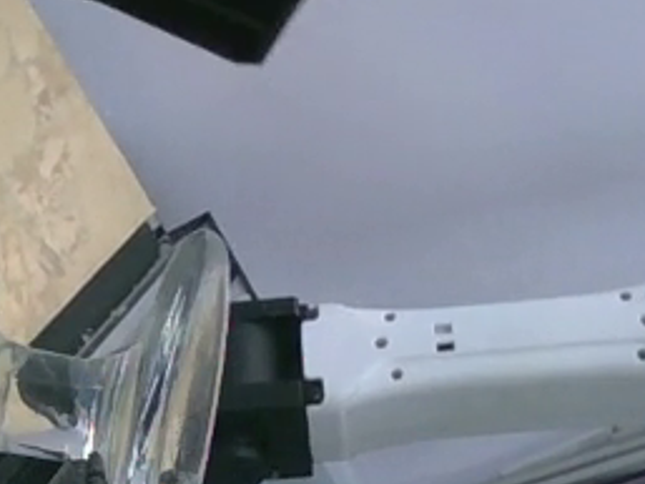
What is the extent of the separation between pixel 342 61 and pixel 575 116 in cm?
16.3

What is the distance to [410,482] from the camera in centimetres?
88.5

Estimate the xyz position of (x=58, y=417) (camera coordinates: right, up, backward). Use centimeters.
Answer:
(-3.6, -2.4, -14.2)

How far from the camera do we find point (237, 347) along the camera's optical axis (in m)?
0.508

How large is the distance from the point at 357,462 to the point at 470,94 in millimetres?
314

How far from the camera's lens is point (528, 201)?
0.789 metres

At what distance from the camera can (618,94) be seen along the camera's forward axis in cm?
75.3

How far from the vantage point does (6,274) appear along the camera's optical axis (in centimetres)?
58.8

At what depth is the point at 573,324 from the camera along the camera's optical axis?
0.511 meters

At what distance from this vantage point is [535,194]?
30.96 inches

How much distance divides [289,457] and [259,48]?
24.1cm

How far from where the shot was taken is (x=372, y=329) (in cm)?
51.2

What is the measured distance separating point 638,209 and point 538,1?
0.161 metres

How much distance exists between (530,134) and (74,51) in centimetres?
33.6

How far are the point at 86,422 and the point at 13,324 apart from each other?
456 millimetres

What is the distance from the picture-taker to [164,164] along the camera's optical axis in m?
0.828

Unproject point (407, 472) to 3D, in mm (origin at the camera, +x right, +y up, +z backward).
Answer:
(67, -188, -882)

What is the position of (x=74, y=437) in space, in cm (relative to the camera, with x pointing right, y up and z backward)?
(-3.4, -2.6, -14.2)
